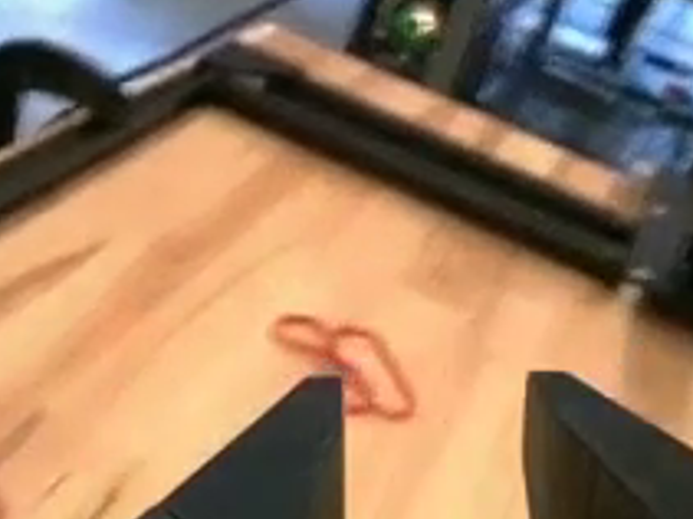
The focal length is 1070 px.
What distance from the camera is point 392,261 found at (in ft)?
2.07

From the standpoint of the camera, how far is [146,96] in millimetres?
682

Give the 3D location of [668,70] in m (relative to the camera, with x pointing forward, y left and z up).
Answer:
(3.364, -1.022, 0.600)

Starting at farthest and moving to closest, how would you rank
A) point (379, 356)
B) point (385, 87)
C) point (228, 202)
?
point (385, 87), point (228, 202), point (379, 356)

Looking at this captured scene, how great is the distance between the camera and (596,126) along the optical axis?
303.1cm

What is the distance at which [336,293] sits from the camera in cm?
58.4

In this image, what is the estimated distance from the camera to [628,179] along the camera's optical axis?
82.0 centimetres

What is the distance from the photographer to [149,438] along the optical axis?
1.467 feet

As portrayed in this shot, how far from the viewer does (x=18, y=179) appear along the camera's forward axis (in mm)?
568

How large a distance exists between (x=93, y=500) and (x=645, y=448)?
0.35 metres

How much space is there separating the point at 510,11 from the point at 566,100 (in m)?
0.55

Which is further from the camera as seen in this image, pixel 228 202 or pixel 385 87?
pixel 385 87

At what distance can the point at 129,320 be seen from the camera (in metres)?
0.51

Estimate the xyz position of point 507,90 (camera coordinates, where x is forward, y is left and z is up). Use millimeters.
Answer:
(3009, -456, 480)

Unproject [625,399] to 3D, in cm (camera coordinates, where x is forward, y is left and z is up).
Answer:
(57.8, -15.1, -7.6)

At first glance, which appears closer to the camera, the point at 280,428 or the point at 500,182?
the point at 280,428

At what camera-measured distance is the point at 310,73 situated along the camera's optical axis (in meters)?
0.81

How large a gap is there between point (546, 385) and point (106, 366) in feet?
1.30

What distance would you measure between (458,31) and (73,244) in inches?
61.85

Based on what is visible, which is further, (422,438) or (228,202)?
(228,202)

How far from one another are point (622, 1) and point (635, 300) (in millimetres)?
2844

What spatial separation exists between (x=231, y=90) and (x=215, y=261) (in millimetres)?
201

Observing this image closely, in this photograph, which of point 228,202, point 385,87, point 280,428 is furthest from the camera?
point 385,87
